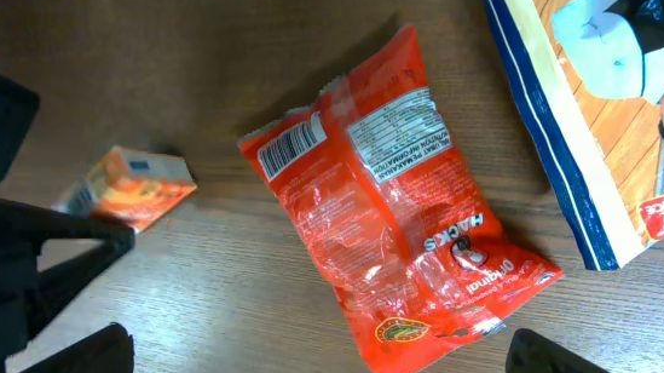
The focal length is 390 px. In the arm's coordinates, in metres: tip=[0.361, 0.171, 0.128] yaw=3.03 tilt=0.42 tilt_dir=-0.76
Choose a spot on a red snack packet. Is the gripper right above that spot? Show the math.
Red snack packet: pixel (400, 205)
Going straight down, the gripper lands at: (389, 242)
Error right in the picture ≈ 0.005 m
Error up in the picture ≈ 0.018 m
Picture right, in the arm's axes = (cos(yaw), sin(yaw)) = (cos(3.03), sin(3.03)) = (-0.994, 0.111)
Picture up, in the arm's axes = (-sin(yaw), cos(yaw)) = (-0.111, -0.994)
Move = error right · picture right + error up · picture up = 0.005 · (-0.994, 0.111) + 0.018 · (-0.111, -0.994) = (-0.007, -0.017) m
Target = tip + move = (0.361, 0.171) + (-0.007, -0.017) = (0.354, 0.154) m
Length of the move = √((-0.007)² + (-0.017)²) = 0.018 m
Lined up (within 0.02 m)? 0.018 < 0.02, so yes
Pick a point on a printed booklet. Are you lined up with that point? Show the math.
Printed booklet: pixel (612, 120)
Going straight down, the gripper lands at: (389, 242)
Error right in the picture ≈ 0.082 m
Error up in the picture ≈ 0.056 m
Picture right, in the arm's axes = (cos(yaw), sin(yaw)) = (cos(3.03), sin(3.03)) = (-0.994, 0.111)
Picture up, in the arm's axes = (-sin(yaw), cos(yaw)) = (-0.111, -0.994)
Move = error right · picture right + error up · picture up = 0.082 · (-0.994, 0.111) + 0.056 · (-0.111, -0.994) = (-0.088, -0.047) m
Target = tip + move = (0.361, 0.171) + (-0.088, -0.047) = (0.273, 0.124) m
Length of the move = √((-0.088)² + (-0.047)²) = 0.100 m
Lined up (within 0.02 m)? 0.100 ≥ 0.02, so no
